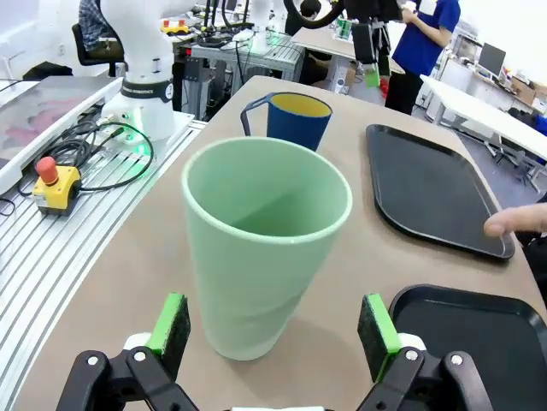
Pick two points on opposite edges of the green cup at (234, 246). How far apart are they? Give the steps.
Real size: about 11.8 cm
Edge pixels: (201, 305), (294, 144)
Apparent size = sqrt((294 - 201)^2 + (305 - 144)^2) = 186 px
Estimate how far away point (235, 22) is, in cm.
197.0
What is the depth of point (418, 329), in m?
0.28
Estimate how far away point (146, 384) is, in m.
0.07
